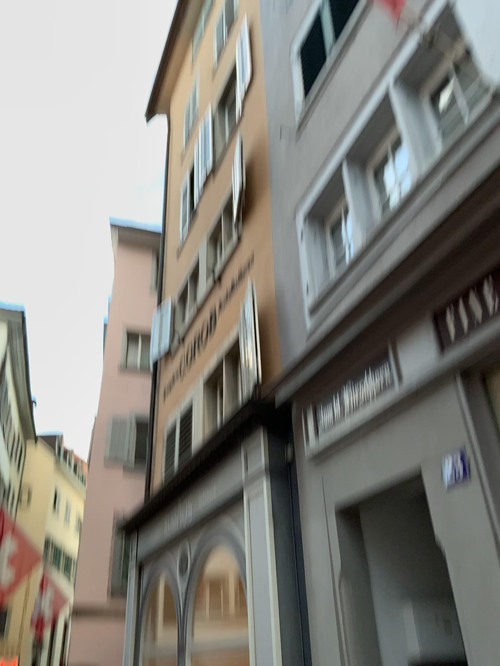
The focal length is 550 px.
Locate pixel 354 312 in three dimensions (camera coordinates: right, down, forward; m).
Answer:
(0.69, -0.09, 3.61)

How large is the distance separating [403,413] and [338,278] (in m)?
1.39

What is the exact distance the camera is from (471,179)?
312 centimetres

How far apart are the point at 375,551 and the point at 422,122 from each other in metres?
3.21

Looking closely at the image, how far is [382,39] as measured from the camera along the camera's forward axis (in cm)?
437

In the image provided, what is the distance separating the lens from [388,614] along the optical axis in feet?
12.9

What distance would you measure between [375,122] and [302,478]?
9.95 ft

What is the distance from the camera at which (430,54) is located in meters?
4.02

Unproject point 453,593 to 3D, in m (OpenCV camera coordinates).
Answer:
(1.05, 1.38, 2.86)

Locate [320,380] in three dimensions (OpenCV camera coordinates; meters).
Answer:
(0.57, 0.43, 4.43)

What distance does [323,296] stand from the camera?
4766 millimetres

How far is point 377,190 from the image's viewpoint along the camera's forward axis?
15.3ft

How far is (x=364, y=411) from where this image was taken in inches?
152

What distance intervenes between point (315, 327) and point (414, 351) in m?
1.31

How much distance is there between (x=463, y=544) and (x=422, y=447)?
1.98 feet

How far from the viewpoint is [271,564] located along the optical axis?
464cm

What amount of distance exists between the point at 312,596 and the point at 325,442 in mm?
1185

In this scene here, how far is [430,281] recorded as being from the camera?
10.7 feet
